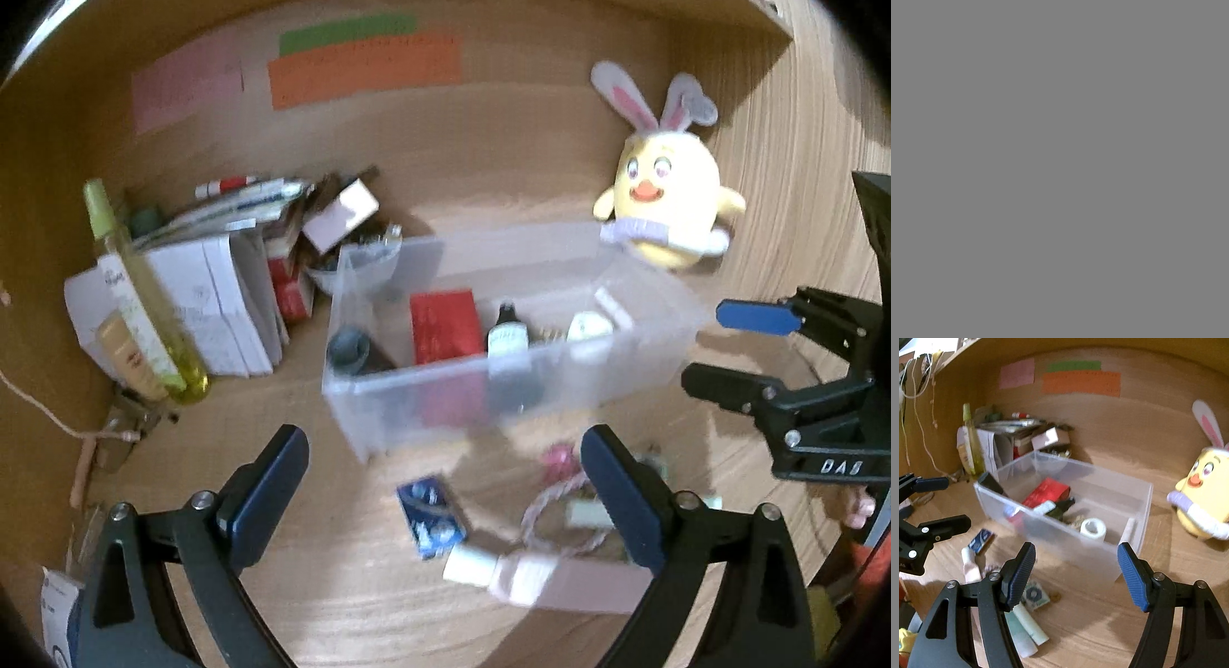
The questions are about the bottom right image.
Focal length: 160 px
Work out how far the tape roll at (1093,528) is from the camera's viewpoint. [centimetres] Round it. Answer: 23
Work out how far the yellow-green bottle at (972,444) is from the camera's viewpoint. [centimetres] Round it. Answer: 34
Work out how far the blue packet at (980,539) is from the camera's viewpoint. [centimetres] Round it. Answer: 23
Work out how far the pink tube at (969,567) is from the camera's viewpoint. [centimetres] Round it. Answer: 18
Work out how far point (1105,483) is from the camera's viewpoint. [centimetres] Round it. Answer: 29
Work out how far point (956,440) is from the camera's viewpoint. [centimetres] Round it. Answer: 41
